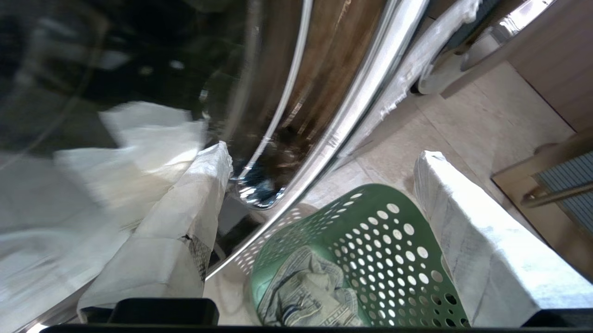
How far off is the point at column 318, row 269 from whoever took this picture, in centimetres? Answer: 61.9 centimetres
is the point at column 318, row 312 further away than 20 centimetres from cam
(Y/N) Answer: Y
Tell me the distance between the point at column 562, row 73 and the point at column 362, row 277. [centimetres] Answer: 114.4 centimetres
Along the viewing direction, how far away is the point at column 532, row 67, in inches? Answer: 46.2 inches
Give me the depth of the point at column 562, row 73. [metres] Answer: 1.103 metres
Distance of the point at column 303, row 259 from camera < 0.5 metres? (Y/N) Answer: N
